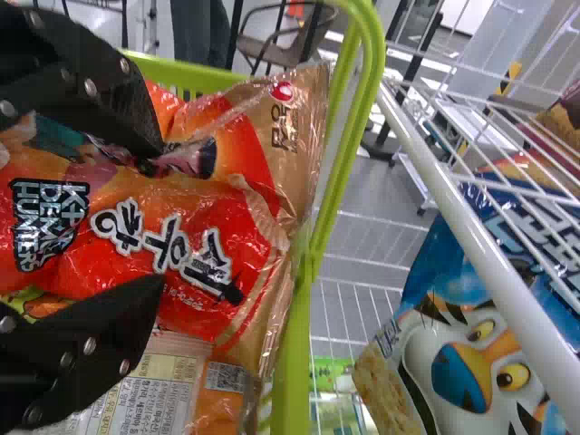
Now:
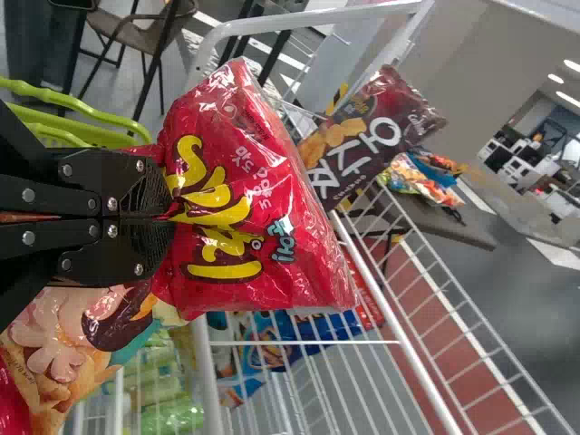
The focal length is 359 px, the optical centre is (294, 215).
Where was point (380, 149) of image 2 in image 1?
out of view
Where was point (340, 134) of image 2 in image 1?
out of view
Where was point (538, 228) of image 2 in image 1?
out of view
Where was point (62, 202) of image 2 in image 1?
on the gripper
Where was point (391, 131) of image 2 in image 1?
out of view
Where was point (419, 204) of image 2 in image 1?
out of view
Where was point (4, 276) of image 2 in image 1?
on the gripper
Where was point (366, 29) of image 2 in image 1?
out of view
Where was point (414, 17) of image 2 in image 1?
out of view
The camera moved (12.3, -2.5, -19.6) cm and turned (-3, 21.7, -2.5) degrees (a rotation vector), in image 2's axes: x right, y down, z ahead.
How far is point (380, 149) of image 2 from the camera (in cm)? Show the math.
Same point in image 1: out of view, so can't triangulate
Estimated depth: about 46.2 cm
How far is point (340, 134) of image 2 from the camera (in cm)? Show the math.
Same point in image 1: out of view, so can't triangulate
Estimated depth: about 49.9 cm
